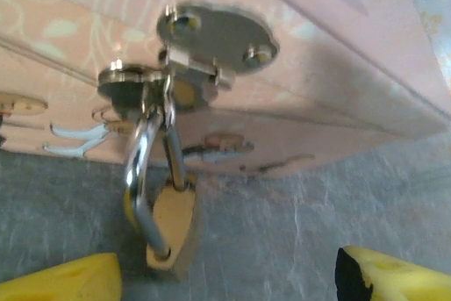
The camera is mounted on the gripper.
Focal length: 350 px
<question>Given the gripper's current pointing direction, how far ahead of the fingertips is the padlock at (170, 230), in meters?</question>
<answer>0.008 m</answer>
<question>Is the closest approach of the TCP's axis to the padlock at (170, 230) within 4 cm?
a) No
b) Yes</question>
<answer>b</answer>
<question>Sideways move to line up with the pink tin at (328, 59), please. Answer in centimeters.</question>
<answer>right 1.9 cm</answer>
